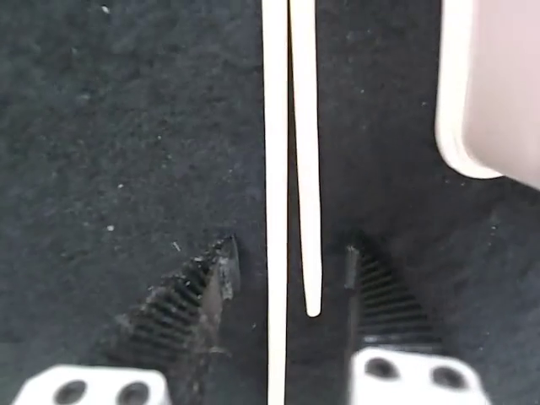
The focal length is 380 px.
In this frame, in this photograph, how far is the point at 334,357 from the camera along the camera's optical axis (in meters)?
0.143

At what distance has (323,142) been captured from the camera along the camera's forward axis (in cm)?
11.2

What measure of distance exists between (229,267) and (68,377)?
5.2cm

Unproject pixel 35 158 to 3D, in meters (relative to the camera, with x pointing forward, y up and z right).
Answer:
(0.100, 0.010, -0.060)

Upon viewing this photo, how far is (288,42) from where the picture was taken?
10.1cm

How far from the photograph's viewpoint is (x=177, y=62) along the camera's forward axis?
9.8 cm

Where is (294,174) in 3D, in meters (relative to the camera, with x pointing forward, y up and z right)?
(0.113, 0.007, 0.009)

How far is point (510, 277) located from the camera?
144 millimetres

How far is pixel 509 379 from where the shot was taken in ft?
0.545

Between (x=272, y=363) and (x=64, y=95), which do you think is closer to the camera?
(x=64, y=95)

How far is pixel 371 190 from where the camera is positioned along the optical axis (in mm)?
120

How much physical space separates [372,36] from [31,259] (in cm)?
11.3

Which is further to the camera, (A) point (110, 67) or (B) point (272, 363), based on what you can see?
(B) point (272, 363)

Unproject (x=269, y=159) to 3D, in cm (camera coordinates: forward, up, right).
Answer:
(11.0, 1.1, 0.1)

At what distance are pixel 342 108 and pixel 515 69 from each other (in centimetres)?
4.2

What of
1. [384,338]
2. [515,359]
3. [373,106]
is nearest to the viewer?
[384,338]

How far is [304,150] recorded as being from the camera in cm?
11.1

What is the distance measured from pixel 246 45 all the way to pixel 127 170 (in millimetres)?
46

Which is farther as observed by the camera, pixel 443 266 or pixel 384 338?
pixel 443 266

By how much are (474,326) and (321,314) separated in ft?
0.210

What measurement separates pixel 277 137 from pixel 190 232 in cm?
3.8

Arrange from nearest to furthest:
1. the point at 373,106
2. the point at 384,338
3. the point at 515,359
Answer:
the point at 384,338
the point at 373,106
the point at 515,359

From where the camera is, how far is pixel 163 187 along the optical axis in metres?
0.108
